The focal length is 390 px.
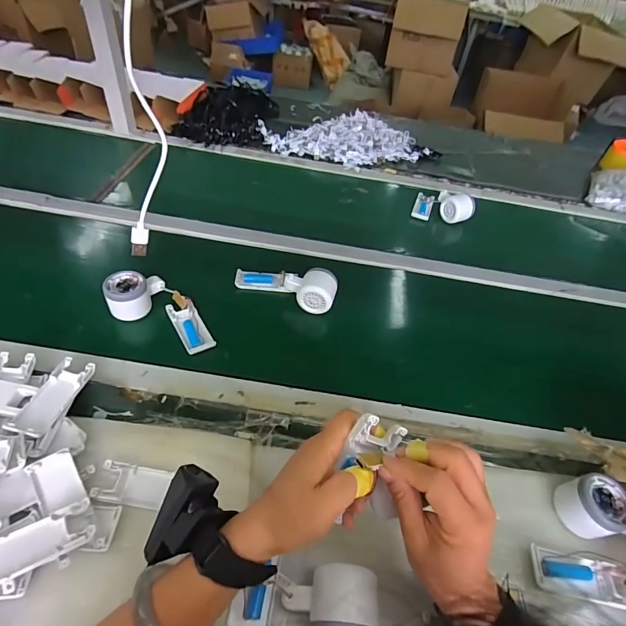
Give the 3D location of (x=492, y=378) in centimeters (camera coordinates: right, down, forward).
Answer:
(29.9, 10.9, 64.5)

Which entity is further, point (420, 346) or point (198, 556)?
point (420, 346)

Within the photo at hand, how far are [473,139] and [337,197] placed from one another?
0.593 m

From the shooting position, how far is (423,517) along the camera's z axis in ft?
0.964

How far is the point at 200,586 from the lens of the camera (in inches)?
11.47

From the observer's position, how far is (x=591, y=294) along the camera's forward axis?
2.426ft

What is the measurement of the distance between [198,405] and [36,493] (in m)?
0.181

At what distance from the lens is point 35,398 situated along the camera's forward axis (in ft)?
1.457

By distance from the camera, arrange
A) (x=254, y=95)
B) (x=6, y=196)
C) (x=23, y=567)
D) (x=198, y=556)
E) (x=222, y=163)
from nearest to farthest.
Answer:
(x=198, y=556) < (x=23, y=567) < (x=6, y=196) < (x=222, y=163) < (x=254, y=95)

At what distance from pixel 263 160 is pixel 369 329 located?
20.08 inches

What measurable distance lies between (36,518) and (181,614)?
0.187 metres

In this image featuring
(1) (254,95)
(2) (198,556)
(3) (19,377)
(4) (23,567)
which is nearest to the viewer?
(2) (198,556)

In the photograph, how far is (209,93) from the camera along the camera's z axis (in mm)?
1136

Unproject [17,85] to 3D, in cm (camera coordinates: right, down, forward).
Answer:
(-76.2, -58.4, 102.1)

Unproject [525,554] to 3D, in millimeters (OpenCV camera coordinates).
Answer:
(225, 256, 406)

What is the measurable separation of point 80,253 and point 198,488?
1.950ft

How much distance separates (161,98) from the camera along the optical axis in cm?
103.5

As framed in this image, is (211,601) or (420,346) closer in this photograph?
(211,601)

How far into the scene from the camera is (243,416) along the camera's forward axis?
49.1 cm

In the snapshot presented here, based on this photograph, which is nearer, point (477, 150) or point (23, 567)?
point (23, 567)

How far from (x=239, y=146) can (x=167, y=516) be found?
0.927 metres

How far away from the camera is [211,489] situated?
309 mm

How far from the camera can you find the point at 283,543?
0.273 meters
